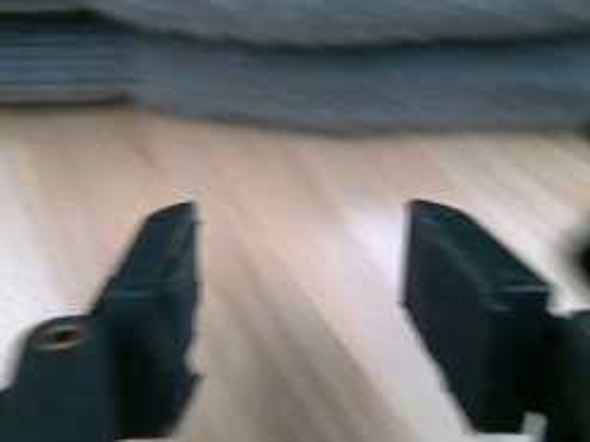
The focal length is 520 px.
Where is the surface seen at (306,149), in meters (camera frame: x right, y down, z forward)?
(0.003, -0.022, 0.156)

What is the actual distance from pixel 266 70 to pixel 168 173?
0.042 m

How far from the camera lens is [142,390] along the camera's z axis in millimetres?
73

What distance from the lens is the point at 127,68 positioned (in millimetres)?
152

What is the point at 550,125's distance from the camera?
0.163 meters

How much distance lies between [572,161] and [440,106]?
0.042 m

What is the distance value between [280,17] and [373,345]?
8.8 centimetres

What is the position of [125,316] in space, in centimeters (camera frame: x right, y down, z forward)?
(-2.3, 1.3, 7.0)

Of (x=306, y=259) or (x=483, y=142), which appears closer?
(x=306, y=259)

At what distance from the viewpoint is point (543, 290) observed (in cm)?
7.0

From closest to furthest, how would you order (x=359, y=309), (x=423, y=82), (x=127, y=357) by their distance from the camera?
(x=127, y=357) → (x=359, y=309) → (x=423, y=82)

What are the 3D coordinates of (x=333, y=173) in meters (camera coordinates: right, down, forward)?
(0.011, -0.014, 0.153)

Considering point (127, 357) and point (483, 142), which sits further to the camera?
point (483, 142)

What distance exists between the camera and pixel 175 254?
0.263ft

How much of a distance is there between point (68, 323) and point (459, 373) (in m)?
0.057

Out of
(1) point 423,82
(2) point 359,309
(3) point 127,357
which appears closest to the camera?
(3) point 127,357

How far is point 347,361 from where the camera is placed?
128 mm

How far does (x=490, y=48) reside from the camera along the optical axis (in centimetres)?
15.4

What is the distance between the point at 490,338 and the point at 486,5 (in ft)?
0.334

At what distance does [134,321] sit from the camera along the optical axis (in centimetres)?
7.0

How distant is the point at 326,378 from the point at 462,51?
0.330 feet

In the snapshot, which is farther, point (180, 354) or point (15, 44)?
point (15, 44)

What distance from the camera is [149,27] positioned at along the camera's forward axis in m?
0.145
